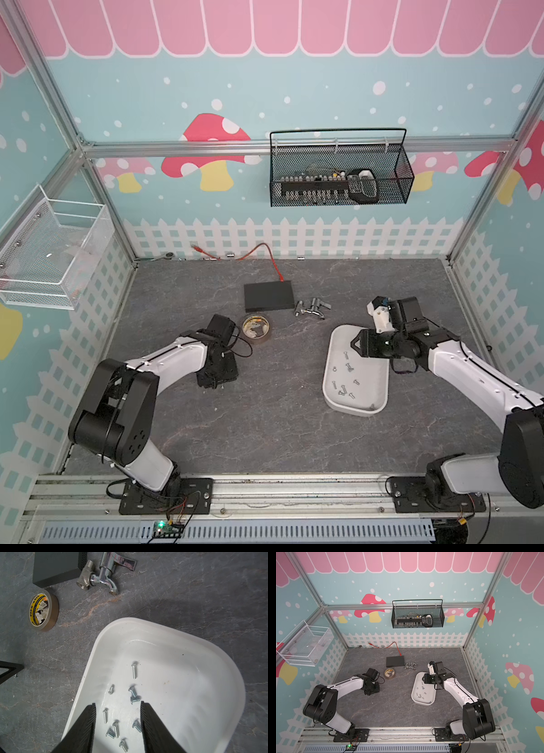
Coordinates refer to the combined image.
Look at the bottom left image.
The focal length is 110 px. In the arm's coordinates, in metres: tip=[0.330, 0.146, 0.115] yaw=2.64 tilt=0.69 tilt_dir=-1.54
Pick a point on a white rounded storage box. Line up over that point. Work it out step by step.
White rounded storage box: at (203, 659)
Where the gripper would land: (142, 688)
Error right in the image ≈ 0.078 m
Error up in the image ≈ 0.044 m
Image right, in the arm's axes = (cos(yaw), sin(yaw)) = (cos(2.64), sin(2.64)) = (-0.877, 0.481)
Image up, in the arm's axes = (-sin(yaw), cos(yaw)) = (-0.481, -0.877)
Move = error right × image right + error up × image up = 0.078 × (-0.877, 0.481) + 0.044 × (-0.481, -0.877) = (-0.090, -0.001) m
New position = tip + move = (0.330, 0.146) + (-0.090, -0.001) = (0.240, 0.145) m
Length of the move = √((-0.090)² + (-0.001)²) = 0.090 m
Lined up before the move (within 0.02 m)? 0.090 ≥ 0.02, so no
